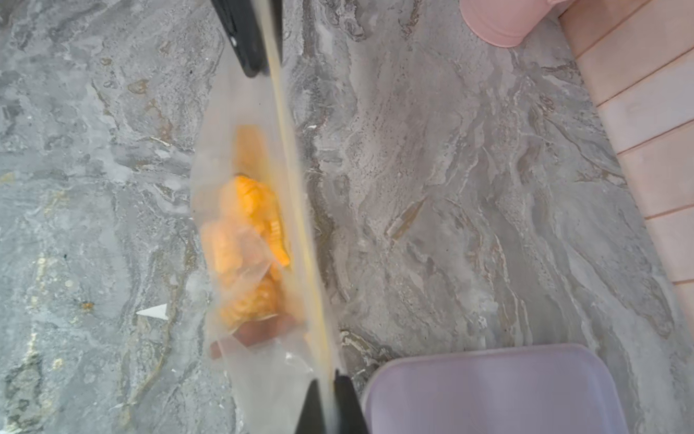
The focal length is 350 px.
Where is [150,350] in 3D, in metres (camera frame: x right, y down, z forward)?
(-0.130, 0.082, 0.230)

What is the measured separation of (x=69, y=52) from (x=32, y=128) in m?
0.069

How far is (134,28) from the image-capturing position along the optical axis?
29.5 centimetres

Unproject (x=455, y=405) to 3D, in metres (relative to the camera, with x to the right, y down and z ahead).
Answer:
(0.081, 0.131, 0.272)

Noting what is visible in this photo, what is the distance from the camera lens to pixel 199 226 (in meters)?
0.261

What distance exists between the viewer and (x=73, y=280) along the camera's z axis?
22.9 centimetres

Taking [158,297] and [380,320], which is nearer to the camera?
[158,297]

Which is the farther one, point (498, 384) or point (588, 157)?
point (588, 157)

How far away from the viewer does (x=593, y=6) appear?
17.95 inches

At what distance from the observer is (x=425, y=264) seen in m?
0.304

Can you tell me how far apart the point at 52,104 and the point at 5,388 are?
18.6 cm

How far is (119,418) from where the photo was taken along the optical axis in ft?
0.706

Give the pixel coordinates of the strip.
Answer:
(306, 230)

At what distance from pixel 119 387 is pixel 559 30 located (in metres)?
0.581

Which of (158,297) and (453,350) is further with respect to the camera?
(453,350)

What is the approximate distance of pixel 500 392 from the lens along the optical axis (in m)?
0.286

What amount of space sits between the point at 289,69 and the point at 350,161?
102 mm

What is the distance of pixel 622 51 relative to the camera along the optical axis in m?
0.428
